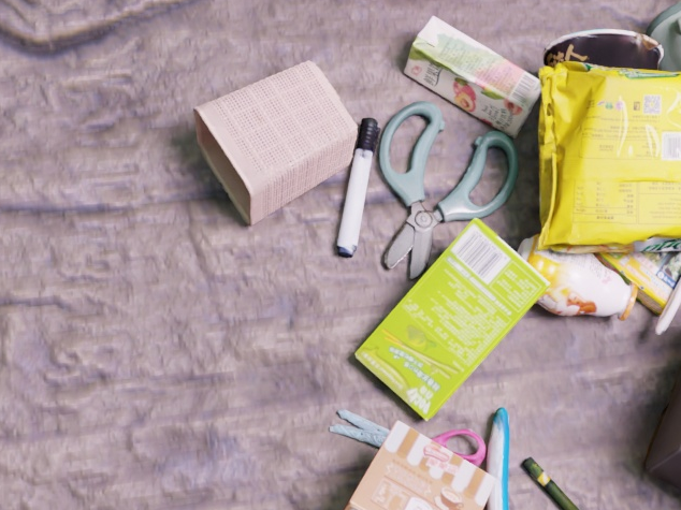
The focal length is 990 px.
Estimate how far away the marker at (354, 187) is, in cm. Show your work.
Edges: (369, 117), (344, 257)
Real span parallel to the image plane ≈ 12.7 cm
Apparent span = √((369 - 344)² + (257 - 117)²) = 142 px
Distance from the camera = focal length · real span / apparent span = 990 · 12.7 / 142 = 88.5 cm
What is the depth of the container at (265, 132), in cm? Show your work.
Edges: (212, 172), (338, 95)
Real span parallel to the image plane ≈ 12.6 cm
Apparent span = √((338 - 212)² + (172 - 95)²) = 148 px
Distance from the camera = focal length · real span / apparent span = 990 · 12.6 / 148 = 84.3 cm
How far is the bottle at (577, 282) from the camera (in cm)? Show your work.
Edges: (518, 253), (637, 291)
Real span parallel to the image plane ≈ 10.9 cm
Apparent span = √((637 - 518)² + (291 - 253)²) = 125 px
Distance from the camera = focal length · real span / apparent span = 990 · 10.9 / 125 = 86.3 cm
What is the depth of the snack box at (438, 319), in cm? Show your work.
Edges: (516, 251), (391, 391)
Real span parallel to the image plane ≈ 15.7 cm
Apparent span = √((516 - 391)² + (391 - 251)²) = 188 px
Distance from the camera = focal length · real span / apparent span = 990 · 15.7 / 188 = 82.7 cm
